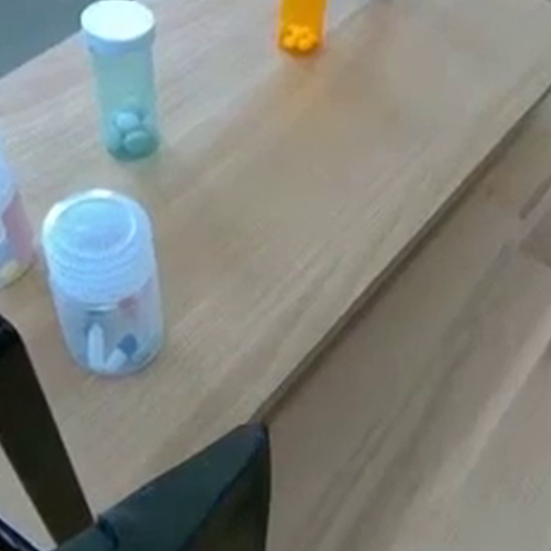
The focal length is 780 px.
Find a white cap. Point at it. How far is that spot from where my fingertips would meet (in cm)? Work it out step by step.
Where the fingertips would meet: at (441, 465), depth ≈ 11.0 cm
White cap: at (118, 17), depth ≈ 28.6 cm
Forward = object depth − fingertip depth = 28.6 − 11.0 = 17.6 cm
Right of the fingertips ≈ -10.4 cm
Down from the fingertips ≈ -13.5 cm
Straight-line distance = √(forward² + right² + down²) = √(17.6² + (-10.4)² + (-13.5)²) = 24.5 cm
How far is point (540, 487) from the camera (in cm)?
31.6
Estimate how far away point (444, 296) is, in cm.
36.9
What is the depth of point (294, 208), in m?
0.319
